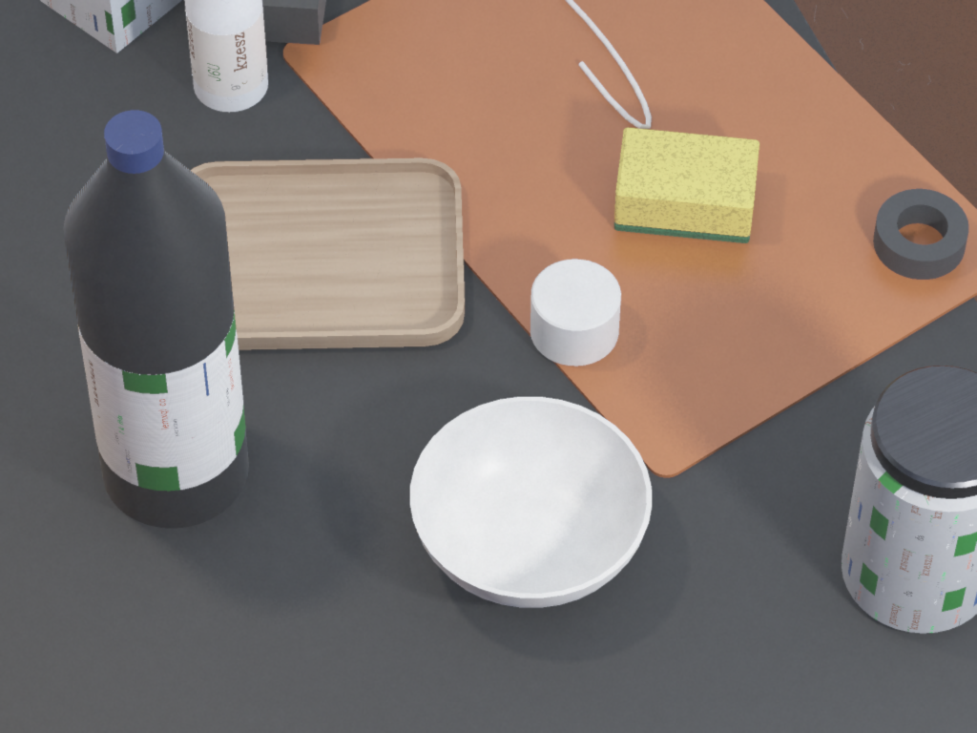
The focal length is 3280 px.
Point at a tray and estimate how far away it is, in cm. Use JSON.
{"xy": [342, 251], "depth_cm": 205.6}
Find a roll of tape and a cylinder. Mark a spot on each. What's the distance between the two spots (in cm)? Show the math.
Roll of tape: pixel (915, 254), depth ~ 203.7 cm
Cylinder: pixel (575, 312), depth ~ 198.4 cm
Difference in the image plane ~ 21.6 cm
Depth difference = 203.7 - 198.4 = 5.3 cm
Total distance = sqrt(difference in the image plane**2 + depth difference**2) = sqrt(21.6**2 + 5.3**2) = 22.2 cm
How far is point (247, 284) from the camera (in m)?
2.040
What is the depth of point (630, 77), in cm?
214.1
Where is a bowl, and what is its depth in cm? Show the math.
Position in the image: (530, 501)
Opposite edges: (410, 502), (651, 502)
Span in pixels = 651 - 410 = 241 px
Actual span ~ 13.9 cm
Distance from the camera = focal length * actual span / span in pixels = 3280 * 13.9 / 241 = 189.2 cm
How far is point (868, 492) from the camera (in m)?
1.823
